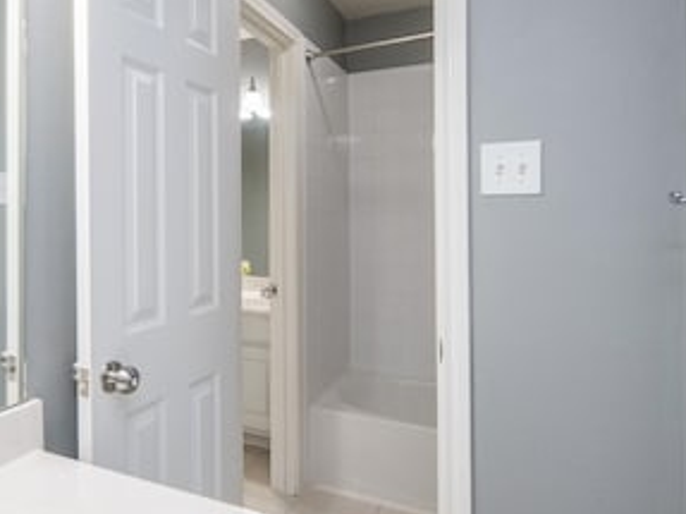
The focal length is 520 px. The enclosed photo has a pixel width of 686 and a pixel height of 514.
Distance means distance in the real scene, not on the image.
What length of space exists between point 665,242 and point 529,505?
26.2 inches

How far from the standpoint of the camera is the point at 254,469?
2575mm

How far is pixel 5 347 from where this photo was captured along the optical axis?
93 cm

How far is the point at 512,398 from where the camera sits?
4.52 ft

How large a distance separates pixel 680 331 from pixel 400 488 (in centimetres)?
146

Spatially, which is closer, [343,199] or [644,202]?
[644,202]

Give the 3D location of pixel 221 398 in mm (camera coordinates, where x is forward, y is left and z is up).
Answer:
(1462, 370, -394)

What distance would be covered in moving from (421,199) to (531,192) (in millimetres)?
1727

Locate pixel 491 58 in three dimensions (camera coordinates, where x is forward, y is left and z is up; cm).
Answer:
(133, -32, 48)

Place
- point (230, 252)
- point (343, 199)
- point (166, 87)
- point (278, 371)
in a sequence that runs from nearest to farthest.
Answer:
1. point (166, 87)
2. point (230, 252)
3. point (278, 371)
4. point (343, 199)

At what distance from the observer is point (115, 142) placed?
99cm

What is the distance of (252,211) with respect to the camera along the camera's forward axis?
120 inches

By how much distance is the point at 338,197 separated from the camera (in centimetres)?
297

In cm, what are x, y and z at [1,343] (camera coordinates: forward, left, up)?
(92, 69, -17)

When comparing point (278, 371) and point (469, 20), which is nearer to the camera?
point (469, 20)

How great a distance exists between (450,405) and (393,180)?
187cm

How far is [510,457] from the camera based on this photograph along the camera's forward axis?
4.57 feet

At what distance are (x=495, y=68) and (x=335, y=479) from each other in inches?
74.7

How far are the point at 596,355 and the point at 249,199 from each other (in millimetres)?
2136

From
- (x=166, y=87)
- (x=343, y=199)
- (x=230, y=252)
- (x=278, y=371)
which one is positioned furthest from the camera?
(x=343, y=199)

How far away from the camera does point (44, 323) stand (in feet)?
3.32

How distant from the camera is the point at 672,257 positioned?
1.29 meters

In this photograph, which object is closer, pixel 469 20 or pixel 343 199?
pixel 469 20
